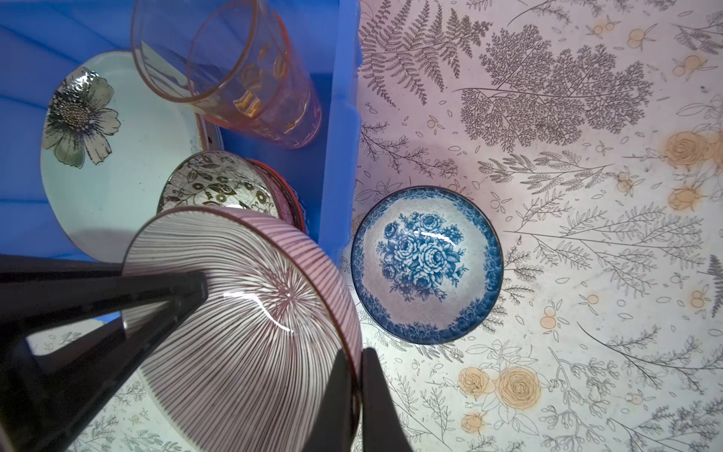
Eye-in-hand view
**Question:** Let me know whether the pale green flower plate seen at column 129, row 156 is farther from the camera than 4.8 inches.
**Answer:** yes

**Question:** I'm wondering how far the pale green flower plate seen at column 129, row 156 is from the orange-red bowl seen at column 291, row 196.
**Answer:** That's roughly 8.3 inches.

**Question:** the depth at the orange-red bowl seen at column 291, row 196?
**Answer:** About 7.8 inches from the camera.

